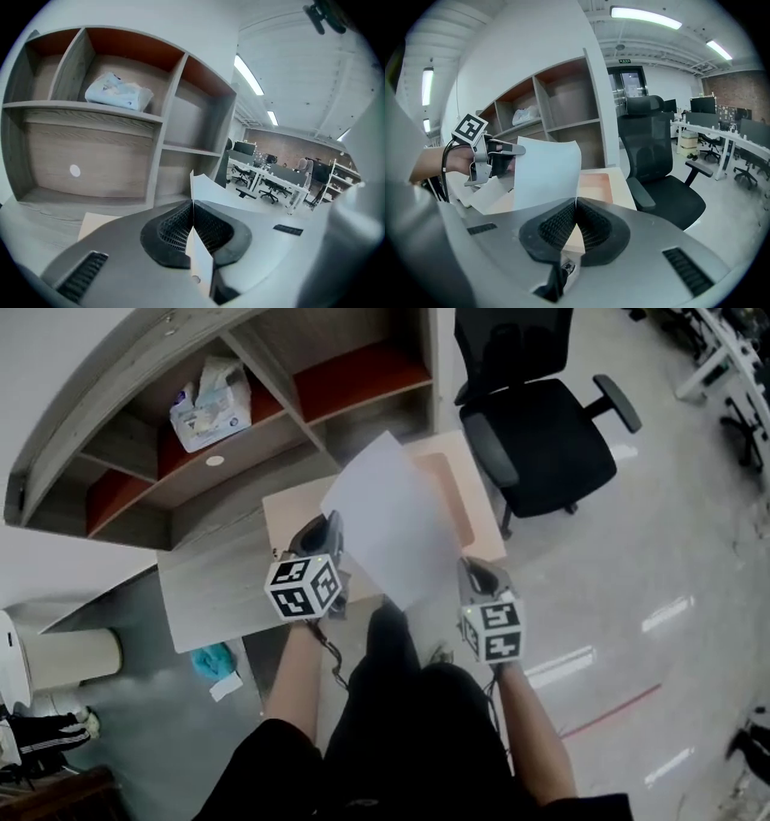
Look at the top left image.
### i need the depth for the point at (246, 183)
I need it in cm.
288.8 cm

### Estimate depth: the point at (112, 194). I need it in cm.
29.6 cm

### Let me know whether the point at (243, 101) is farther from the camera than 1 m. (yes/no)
yes

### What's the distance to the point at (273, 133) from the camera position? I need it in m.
3.461 m

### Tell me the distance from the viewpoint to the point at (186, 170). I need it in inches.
18.4 in

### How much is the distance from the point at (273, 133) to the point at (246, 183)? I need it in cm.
297.8 cm

